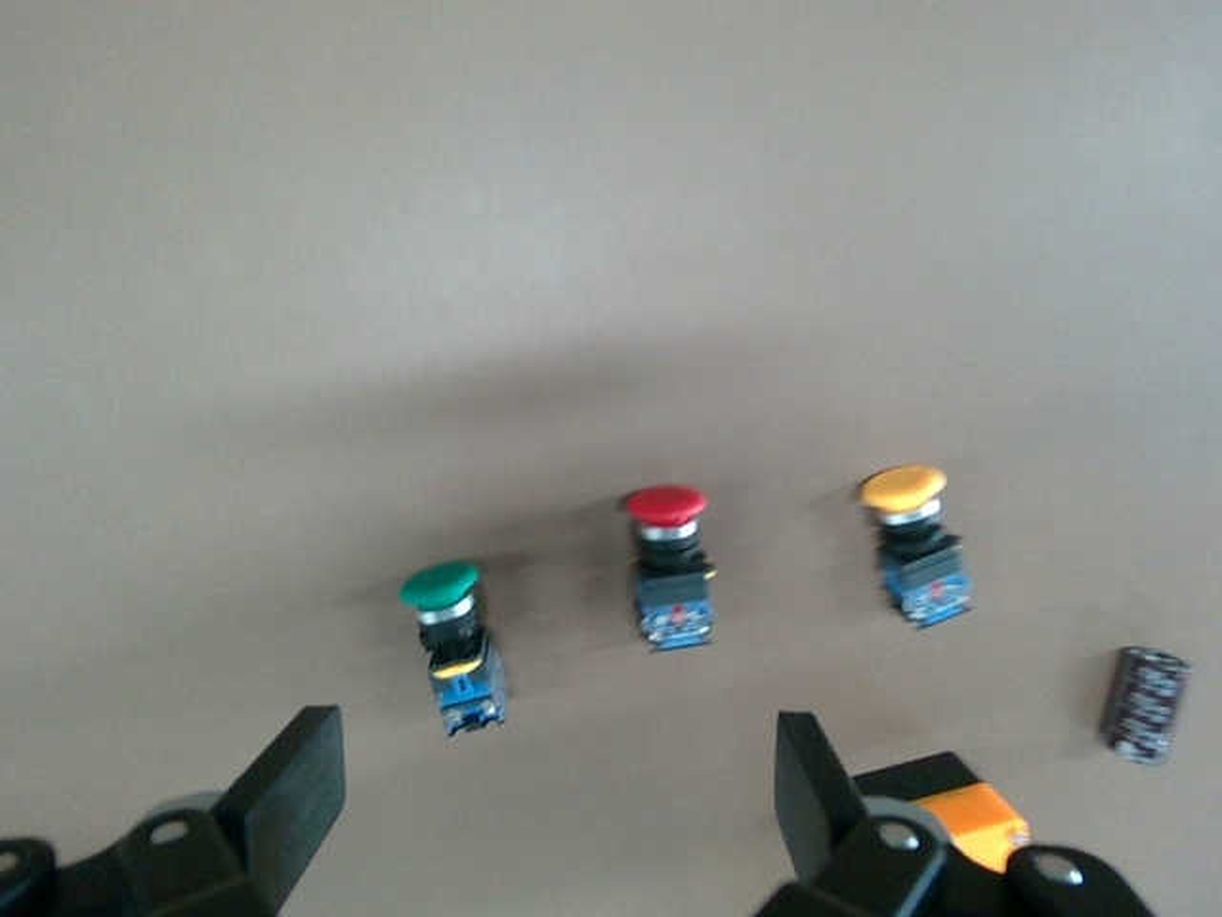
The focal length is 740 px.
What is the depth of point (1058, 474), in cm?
41.0
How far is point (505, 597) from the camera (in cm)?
38.7
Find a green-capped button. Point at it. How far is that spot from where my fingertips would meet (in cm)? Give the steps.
Where the fingertips would meet: pixel (567, 730), depth ~ 16.4 cm
Green-capped button: pixel (440, 587), depth ~ 35.8 cm
Forward = object depth - fingertip depth = 35.8 - 16.4 = 19.4 cm
Right of the fingertips ~ -7.4 cm
Down from the fingertips ~ 0.1 cm
Straight-line distance = sqrt(forward**2 + right**2 + down**2) = sqrt(19.4**2 + (-7.4)**2 + 0.1**2) = 20.8 cm
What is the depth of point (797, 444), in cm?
38.8
